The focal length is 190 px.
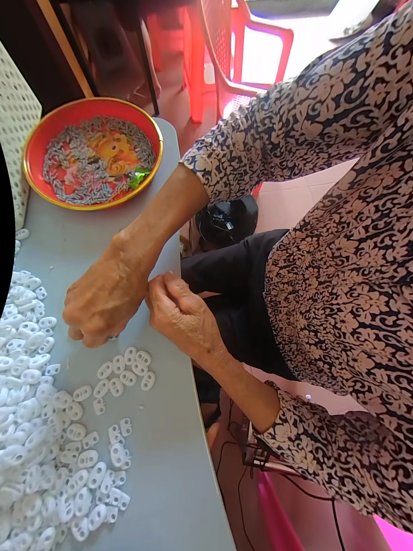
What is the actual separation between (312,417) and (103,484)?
10.25 inches

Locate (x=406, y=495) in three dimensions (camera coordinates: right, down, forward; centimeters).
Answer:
(16.9, 18.6, 15.9)

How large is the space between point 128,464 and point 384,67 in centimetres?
44.5

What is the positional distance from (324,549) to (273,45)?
2.356m

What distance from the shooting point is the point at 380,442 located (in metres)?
0.190

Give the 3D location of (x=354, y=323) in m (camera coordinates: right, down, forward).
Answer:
(0.165, 0.053, 0.208)

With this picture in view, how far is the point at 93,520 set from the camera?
0.201 meters

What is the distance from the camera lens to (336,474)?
0.208m

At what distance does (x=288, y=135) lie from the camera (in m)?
0.205

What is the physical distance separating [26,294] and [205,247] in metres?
0.583

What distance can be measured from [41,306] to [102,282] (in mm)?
160

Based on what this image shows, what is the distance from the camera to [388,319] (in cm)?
17.4

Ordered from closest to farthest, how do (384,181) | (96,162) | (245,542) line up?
(384,181) < (96,162) < (245,542)

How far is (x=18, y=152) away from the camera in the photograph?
300 millimetres

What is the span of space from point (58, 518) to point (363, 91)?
1.627 feet

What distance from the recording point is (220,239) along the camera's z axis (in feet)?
2.354

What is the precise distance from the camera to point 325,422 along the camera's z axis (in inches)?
9.63

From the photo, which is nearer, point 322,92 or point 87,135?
point 322,92

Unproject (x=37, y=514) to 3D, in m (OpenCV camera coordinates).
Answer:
(-0.178, 0.252, 0.197)

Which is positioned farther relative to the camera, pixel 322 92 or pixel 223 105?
pixel 223 105

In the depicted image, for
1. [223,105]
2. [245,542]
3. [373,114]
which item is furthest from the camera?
[223,105]

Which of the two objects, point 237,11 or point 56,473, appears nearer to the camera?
point 56,473

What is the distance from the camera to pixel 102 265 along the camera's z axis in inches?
7.74
